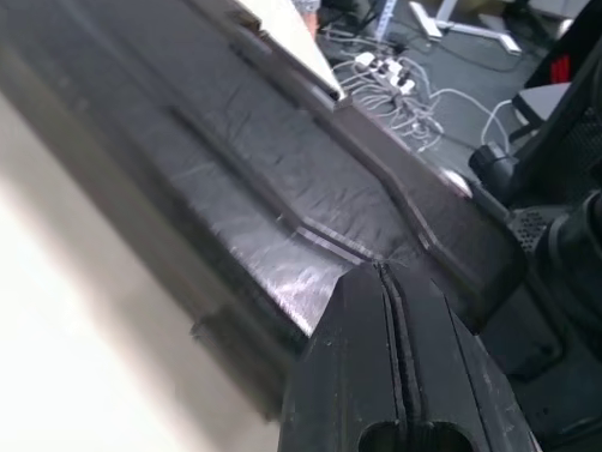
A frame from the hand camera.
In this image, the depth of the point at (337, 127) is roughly 14cm.
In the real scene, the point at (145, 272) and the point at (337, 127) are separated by 7cm, point to point.
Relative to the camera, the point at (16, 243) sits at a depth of 13cm.
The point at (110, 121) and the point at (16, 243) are 4cm apart.
